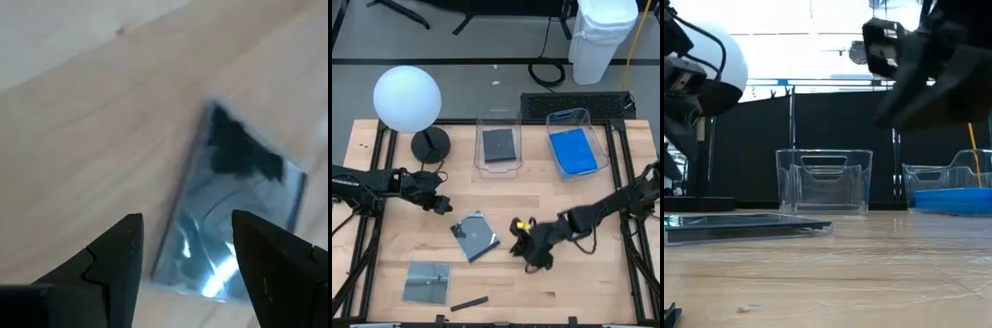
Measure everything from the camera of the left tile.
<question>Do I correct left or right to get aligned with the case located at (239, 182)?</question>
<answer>Right, as far as I can tell.</answer>
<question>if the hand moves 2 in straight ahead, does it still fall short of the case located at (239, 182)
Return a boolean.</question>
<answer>true</answer>
